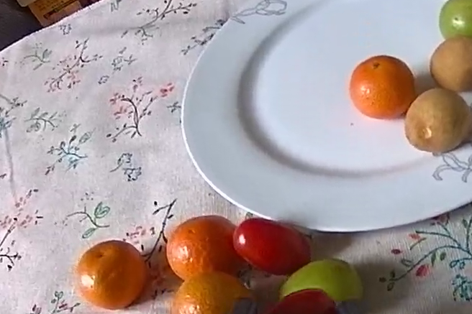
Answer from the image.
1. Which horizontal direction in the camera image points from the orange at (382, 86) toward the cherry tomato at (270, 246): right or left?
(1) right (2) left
2
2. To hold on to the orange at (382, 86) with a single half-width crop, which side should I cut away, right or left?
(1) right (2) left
2
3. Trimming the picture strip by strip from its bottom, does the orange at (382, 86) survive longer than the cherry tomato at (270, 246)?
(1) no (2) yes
2
